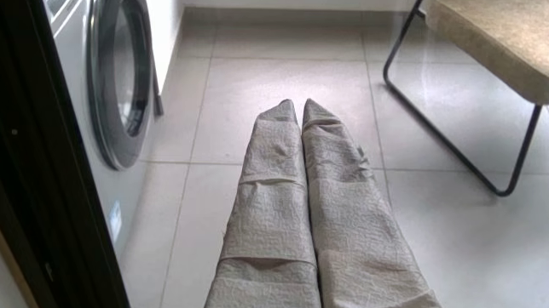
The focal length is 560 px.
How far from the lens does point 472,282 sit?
1383 mm

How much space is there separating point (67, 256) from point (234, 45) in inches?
52.00

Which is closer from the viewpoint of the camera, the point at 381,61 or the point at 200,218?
the point at 200,218

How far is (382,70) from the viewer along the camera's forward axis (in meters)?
1.985

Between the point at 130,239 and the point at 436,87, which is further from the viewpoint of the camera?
the point at 436,87

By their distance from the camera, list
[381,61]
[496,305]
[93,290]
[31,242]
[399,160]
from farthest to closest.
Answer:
[381,61]
[399,160]
[496,305]
[93,290]
[31,242]

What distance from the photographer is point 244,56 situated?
202.3 centimetres

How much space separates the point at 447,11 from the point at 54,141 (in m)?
1.227

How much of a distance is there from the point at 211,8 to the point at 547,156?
1305 millimetres

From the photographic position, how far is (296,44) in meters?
2.085

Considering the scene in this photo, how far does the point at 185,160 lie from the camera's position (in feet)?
5.424

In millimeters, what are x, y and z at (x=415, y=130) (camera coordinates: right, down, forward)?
(448, -69, 1778)

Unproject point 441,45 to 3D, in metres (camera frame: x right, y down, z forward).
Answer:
(0.572, -0.367, 1.929)

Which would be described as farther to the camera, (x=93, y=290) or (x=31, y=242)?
(x=93, y=290)

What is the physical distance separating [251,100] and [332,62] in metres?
0.358

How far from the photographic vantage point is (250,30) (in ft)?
7.037

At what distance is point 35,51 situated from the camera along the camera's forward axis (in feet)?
2.094

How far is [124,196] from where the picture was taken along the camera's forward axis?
1.311 m

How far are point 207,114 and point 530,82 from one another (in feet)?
3.089

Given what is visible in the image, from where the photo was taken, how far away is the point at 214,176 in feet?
5.289

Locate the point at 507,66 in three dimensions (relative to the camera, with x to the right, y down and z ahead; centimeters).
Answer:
(57.9, -21.4, 140.0)

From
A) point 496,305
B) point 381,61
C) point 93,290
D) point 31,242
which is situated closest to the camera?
point 31,242

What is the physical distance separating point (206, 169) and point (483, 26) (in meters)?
0.854
